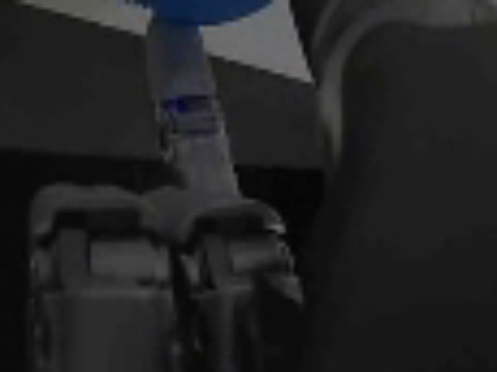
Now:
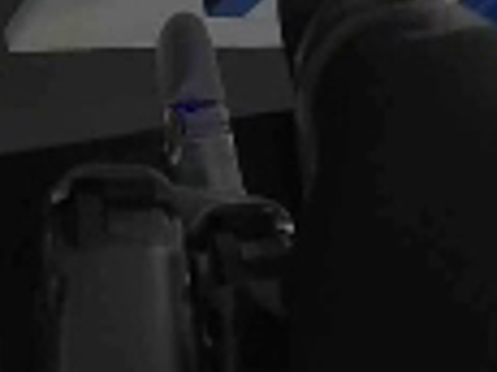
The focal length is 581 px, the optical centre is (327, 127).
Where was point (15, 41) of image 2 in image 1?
out of view
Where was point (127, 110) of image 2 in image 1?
out of view
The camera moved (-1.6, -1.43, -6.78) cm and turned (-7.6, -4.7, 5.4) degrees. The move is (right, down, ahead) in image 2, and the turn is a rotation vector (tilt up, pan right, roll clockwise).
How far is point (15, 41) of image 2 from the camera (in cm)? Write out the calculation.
Match in image 1: out of view, so can't triangulate
Depth ~ 16.3 cm
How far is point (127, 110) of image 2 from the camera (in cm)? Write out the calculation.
Match in image 1: out of view, so can't triangulate
Depth ~ 28.3 cm
